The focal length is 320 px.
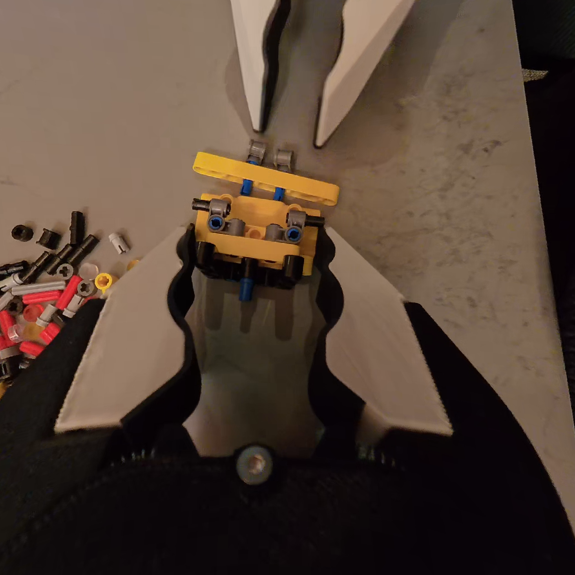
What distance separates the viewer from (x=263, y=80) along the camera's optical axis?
13.1cm

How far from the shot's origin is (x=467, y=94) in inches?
6.73

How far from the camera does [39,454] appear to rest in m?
0.06

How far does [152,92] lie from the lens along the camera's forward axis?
153 millimetres

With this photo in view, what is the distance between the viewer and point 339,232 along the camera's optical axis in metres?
0.16

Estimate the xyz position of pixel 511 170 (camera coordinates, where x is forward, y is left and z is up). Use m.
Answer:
(0.168, -0.112, 0.061)

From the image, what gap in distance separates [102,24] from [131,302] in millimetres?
172

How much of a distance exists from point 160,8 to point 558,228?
9.47 inches

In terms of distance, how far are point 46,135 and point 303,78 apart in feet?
0.45

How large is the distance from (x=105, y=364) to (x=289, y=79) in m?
0.16

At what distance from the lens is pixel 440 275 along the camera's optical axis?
158mm

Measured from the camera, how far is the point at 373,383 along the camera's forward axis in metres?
0.07

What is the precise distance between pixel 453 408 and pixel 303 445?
8.9cm

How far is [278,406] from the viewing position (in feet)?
0.47

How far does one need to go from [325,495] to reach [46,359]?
0.07m

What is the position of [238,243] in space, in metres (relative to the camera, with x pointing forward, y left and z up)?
(0.125, 0.021, 0.018)

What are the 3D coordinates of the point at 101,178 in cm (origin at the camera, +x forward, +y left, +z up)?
(14.6, 9.3, 5.5)

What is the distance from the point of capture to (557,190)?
17.2 cm
